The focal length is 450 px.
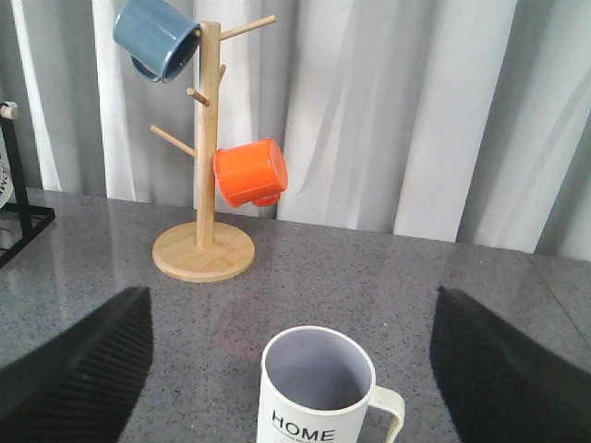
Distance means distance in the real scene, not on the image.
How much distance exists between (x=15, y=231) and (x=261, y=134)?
0.352 metres

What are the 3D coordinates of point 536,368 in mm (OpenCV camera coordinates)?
(41, 26, 77)

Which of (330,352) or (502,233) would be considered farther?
(502,233)

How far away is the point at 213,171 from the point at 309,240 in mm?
189

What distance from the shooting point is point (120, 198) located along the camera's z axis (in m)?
0.722

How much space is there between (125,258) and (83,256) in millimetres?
51

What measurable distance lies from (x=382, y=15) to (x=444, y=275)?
348 mm

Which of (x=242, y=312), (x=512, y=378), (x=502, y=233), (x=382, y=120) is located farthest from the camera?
(x=502, y=233)

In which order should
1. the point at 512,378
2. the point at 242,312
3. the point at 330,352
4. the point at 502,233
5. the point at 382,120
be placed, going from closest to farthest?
the point at 512,378, the point at 330,352, the point at 242,312, the point at 382,120, the point at 502,233

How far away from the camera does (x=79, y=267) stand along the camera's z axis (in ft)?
1.829

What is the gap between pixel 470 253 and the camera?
0.680 meters

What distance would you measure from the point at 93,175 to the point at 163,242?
21.6 cm

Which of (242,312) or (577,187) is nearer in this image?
(242,312)

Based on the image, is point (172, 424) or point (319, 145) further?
point (319, 145)

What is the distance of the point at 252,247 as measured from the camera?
24.29 inches

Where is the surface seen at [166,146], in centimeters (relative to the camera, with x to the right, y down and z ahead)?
(-19.5, -10.0, 70.9)

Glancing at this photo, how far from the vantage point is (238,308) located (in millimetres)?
523

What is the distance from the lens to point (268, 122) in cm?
66.2

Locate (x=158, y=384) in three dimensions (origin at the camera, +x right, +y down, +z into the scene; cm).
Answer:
(-12.3, 16.0, 42.2)

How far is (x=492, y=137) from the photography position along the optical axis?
0.633 metres

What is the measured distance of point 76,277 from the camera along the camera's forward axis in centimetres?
54.1

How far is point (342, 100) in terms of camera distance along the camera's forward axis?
1.988ft

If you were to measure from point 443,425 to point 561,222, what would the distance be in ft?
1.415
